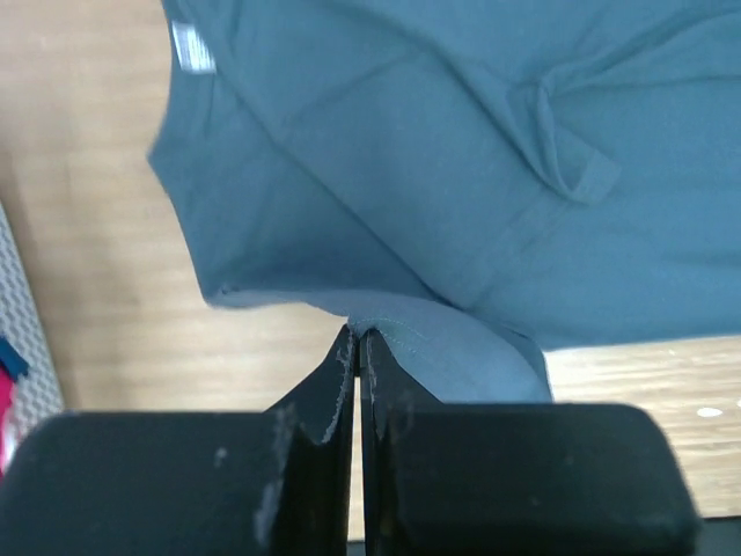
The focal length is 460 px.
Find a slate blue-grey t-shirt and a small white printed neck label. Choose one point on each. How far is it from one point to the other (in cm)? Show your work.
Slate blue-grey t-shirt: at (513, 170), depth: about 33.4 cm
Small white printed neck label: at (193, 57), depth: about 32.5 cm
Gap across the image: about 24.6 cm
Depth gap = 33.4 - 32.5 = 0.9 cm
Total distance = sqrt(gap across the image^2 + depth gap^2) = sqrt(24.6^2 + 0.9^2) = 24.6 cm
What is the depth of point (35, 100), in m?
0.336
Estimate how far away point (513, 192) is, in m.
0.337
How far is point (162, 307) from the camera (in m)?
0.359
